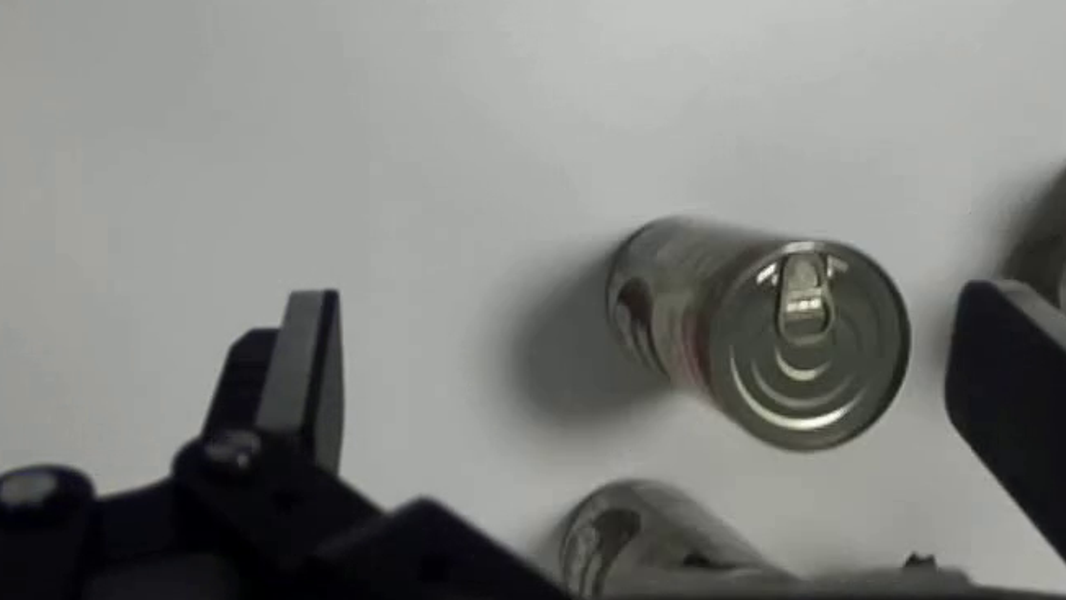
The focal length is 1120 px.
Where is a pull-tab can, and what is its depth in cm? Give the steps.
Pixel: (808, 350)
Edge pixels: (739, 425), (771, 235)
Span in pixels = √((771 - 739)² + (425 - 235)²) = 193 px
Physical span ≈ 6.6 cm
Distance from the camera = focal length × physical span / span in pixels = 1120 × 6.6 / 193 = 38.3 cm
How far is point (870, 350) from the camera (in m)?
0.389
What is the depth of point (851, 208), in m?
0.499
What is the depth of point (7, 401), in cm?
43.8
